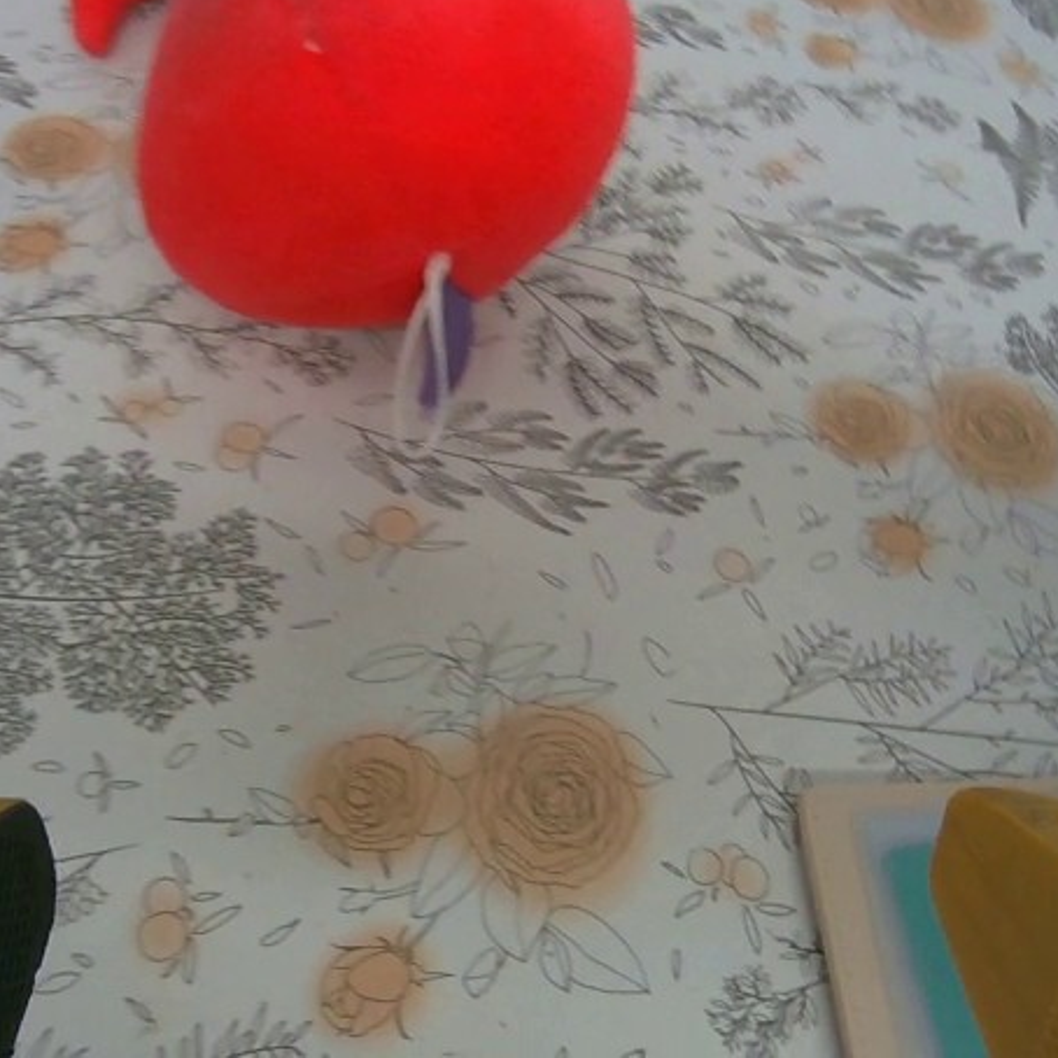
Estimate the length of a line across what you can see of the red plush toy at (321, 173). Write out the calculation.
Real span ≈ 11.2 cm
Edge pixels: (138, 173), (604, 173)
Span in the image = 604 - 138 = 466 px
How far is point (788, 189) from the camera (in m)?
0.306
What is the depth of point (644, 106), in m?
0.317
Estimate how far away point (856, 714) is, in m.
0.230
